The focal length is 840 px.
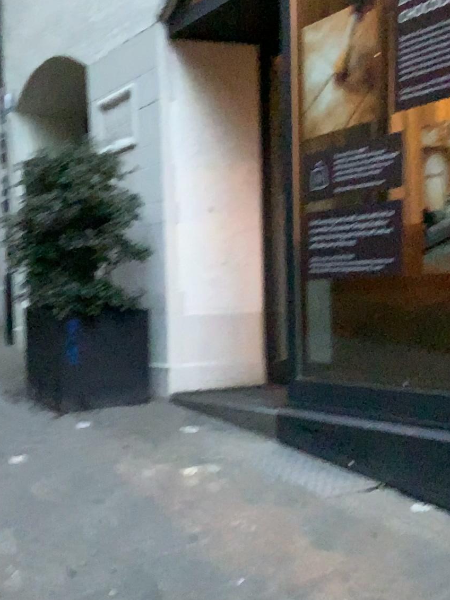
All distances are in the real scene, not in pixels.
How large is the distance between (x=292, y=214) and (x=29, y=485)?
1885 mm

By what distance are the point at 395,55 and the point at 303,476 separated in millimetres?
1815

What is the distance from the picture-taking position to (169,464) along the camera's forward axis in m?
3.84

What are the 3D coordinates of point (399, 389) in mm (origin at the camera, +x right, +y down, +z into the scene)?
(759, 391, 3708)

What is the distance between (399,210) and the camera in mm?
3675

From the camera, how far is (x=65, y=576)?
270 cm

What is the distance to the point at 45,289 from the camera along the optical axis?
4951 millimetres

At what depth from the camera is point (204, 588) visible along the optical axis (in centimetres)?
263

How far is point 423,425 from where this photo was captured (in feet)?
11.8

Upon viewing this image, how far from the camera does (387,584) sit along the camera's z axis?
2.68 meters

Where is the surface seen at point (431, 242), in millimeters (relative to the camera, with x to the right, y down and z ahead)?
(867, -241, 3624)

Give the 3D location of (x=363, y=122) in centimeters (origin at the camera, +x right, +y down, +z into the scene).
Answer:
(63, -80, 391)

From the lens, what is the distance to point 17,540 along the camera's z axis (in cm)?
299

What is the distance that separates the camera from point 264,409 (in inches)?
184
